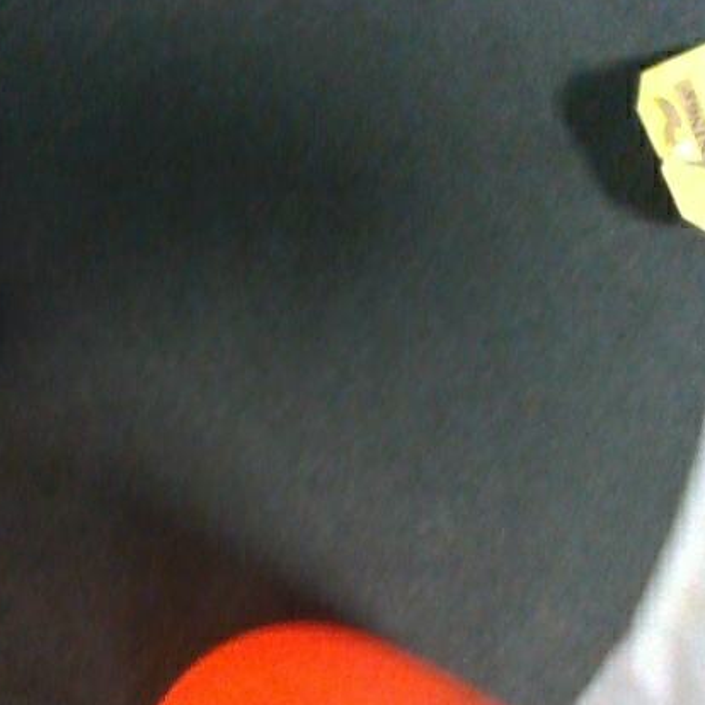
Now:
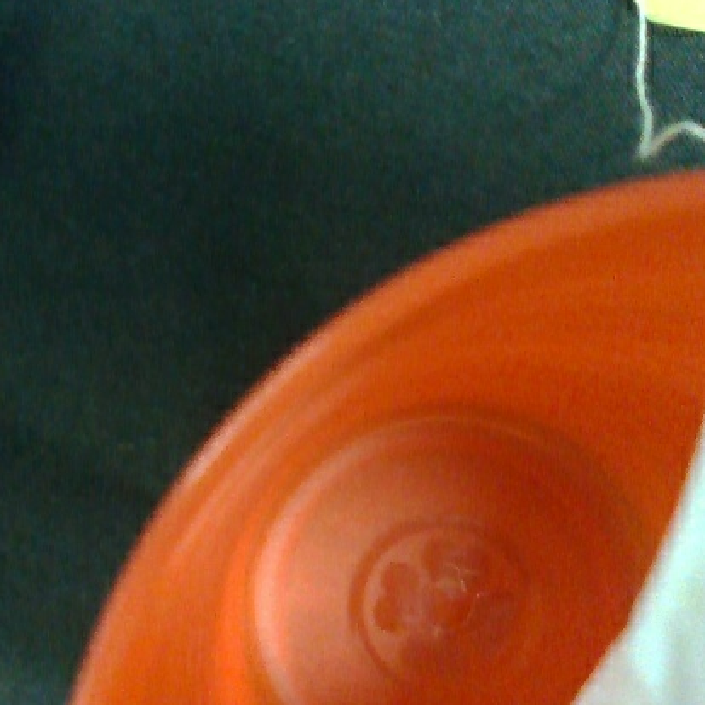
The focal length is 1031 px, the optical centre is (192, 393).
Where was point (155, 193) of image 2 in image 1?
[90, 462]
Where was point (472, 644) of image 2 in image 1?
out of view
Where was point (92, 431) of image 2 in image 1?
[35, 649]
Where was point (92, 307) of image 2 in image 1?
[38, 550]
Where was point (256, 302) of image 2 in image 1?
[166, 550]
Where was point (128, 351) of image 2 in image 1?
[65, 586]
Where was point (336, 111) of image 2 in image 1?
[233, 404]
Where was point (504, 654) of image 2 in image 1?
out of view
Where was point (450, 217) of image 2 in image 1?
[319, 489]
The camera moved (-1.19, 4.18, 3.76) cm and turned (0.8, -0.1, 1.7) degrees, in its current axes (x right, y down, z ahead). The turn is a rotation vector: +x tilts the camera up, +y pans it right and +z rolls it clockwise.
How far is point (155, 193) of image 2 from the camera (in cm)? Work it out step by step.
Match in image 1: (90, 462)
Lens distortion: small
Corrected for the turn = (90, 462) rotated by (-0.8, 0.1, -1.7) degrees = (94, 479)
Parallax in y = 479 - 193 = 286 px
Pixels from centre = 479 - 393 = 86 px
Depth = (focal length * move down - pixels from centre * move ahead) / parallax = (1031 * 4.18 - 86 * 3.76) / 286 = (4309.58 - 323.36) / 286 = 3986.22 / 286 = 13.9 cm
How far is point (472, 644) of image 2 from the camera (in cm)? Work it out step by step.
Match in image 1: out of view, so can't triangulate
Depth ~ 13.6 cm
